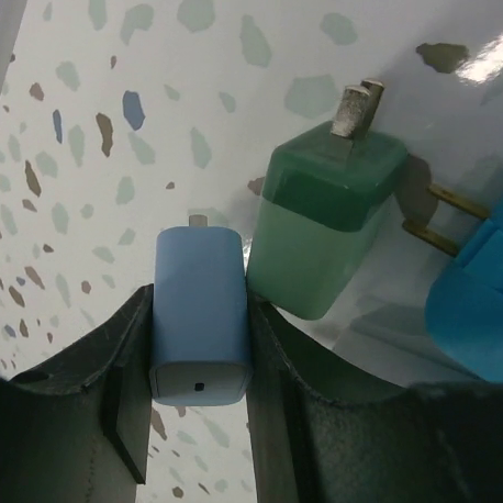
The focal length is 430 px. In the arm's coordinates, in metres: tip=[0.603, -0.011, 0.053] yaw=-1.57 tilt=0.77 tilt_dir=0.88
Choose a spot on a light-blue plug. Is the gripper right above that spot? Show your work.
Light-blue plug: pixel (198, 311)
Spot straight below the gripper: (251, 263)
Gap right in the image ≈ 0.014 m, after correcting for the viewing angle (in raw pixels, the point is left of the landing spot)
Gap up in the image ≈ 0.010 m, after correcting for the viewing angle (in raw pixels, the point is below the landing spot)
Image right, in the arm's axes = (cos(yaw), sin(yaw)) = (cos(-1.57), sin(-1.57)) = (0.001, -1.000)
Image up, in the arm's axes = (-sin(yaw), cos(yaw)) = (1.000, 0.001)
Move = gap right × image right + gap up × image up = 0.014 × (0.001, -1.000) + 0.010 × (1.000, 0.001) = (0.010, -0.014) m
Target = tip + move = (0.603, -0.011) + (0.010, -0.014) = (0.613, -0.025) m
Distance to move = √(0.010² + (-0.014)²) = 0.017 m
Lined up (within 0.02 m)? 0.017 < 0.02, so yes
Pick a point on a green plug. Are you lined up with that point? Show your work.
Green plug: pixel (324, 223)
Spot straight below the gripper: (251, 263)
Gap right in the image ≈ 0.044 m
Gap up in the image ≈ 0.039 m
Image right, in the arm's axes = (cos(yaw), sin(yaw)) = (cos(-1.57), sin(-1.57)) = (0.001, -1.000)
Image up, in the arm's axes = (-sin(yaw), cos(yaw)) = (1.000, 0.001)
Move = gap right × image right + gap up × image up = 0.044 × (0.001, -1.000) + 0.039 × (1.000, 0.001) = (0.039, -0.044) m
Target = tip + move = (0.603, -0.011) + (0.039, -0.044) = (0.642, -0.055) m
Distance to move = √(0.039² + (-0.044)²) = 0.059 m
Lined up (within 0.02 m)? 0.059 ≥ 0.02, so no
